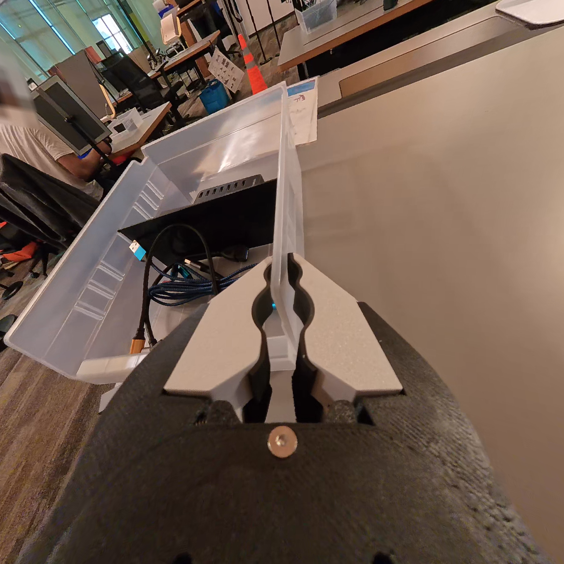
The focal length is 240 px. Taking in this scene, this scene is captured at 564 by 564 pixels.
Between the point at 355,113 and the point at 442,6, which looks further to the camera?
the point at 442,6

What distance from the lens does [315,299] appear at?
0.318ft

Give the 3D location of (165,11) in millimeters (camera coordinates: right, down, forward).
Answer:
(-1953, -4539, 3968)

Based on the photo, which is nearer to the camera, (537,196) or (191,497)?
(191,497)

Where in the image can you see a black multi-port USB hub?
(228, 190)

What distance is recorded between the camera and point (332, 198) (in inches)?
11.27

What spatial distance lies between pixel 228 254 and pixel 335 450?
0.798 feet

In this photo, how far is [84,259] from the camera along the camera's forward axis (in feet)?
0.754

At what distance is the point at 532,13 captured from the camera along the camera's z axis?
343mm

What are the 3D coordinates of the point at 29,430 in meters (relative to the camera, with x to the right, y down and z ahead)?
(-1.545, 0.908, 1.449)

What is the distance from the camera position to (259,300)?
0.100 metres

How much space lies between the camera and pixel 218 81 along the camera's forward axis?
3568 millimetres

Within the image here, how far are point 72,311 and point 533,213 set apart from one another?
0.395 metres

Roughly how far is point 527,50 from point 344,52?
1.444m

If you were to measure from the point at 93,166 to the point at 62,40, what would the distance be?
237.71 inches

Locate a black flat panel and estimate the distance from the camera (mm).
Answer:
(219, 226), 255 mm

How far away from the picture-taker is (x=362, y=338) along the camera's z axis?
0.079m

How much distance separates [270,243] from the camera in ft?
0.904

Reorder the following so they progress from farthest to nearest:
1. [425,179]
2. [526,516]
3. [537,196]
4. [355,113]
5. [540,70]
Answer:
1. [355,113]
2. [540,70]
3. [425,179]
4. [537,196]
5. [526,516]
